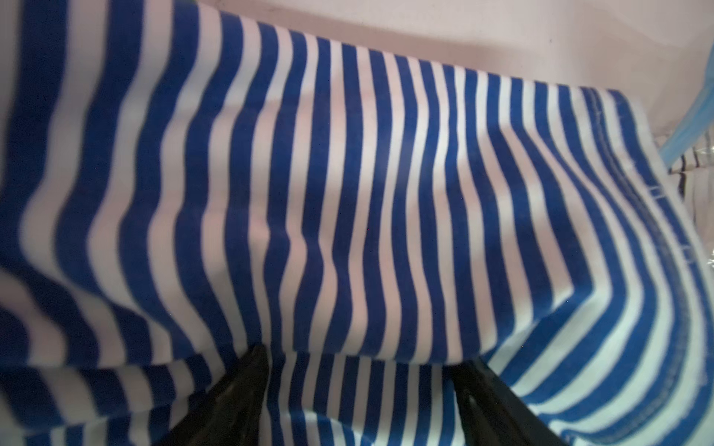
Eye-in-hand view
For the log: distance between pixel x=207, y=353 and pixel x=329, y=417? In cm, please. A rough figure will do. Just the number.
5

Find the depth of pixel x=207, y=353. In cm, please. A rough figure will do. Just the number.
9

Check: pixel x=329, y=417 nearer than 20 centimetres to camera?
Yep.

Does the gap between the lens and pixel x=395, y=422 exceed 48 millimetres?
Yep.

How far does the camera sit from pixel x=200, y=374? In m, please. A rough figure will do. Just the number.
0.09

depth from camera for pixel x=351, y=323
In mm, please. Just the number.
87

